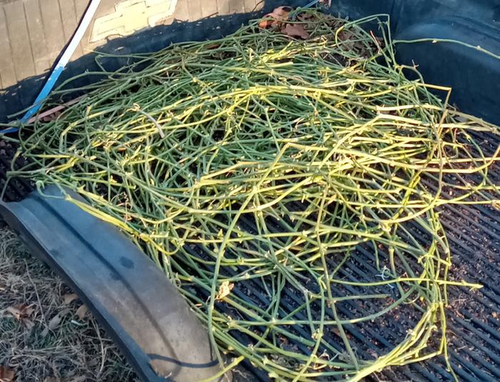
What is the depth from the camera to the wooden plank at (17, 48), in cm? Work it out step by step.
Edge pixels: (16, 0), (15, 82)
True size parallel to the image plane: about 32.8 cm
Size in the image = sqrt((16 - 15)^2 + (82 - 0)^2) = 82 px
Focal length: about 560 px
Distance from the camera = focal length * true size / size in the image = 560 * 32.8 / 82 = 224.0 cm
